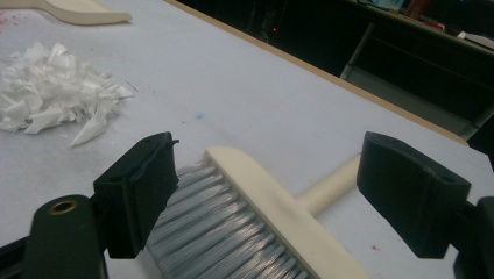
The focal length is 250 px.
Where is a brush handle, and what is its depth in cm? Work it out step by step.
Location: (316, 199)
Endpoints: (328, 176), (342, 195)
Apparent size = sqrt((342 - 328)**2 + (195 - 176)**2) = 24 px
Real size ~ 2.1 cm
Distance = focal length * real size / apparent size = 250 * 2.1 / 24 = 21.9 cm
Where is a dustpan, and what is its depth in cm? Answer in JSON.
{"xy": [77, 12], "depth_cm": 35.2}
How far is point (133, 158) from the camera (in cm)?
7.5
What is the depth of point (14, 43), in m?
0.288
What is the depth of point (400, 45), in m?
1.417
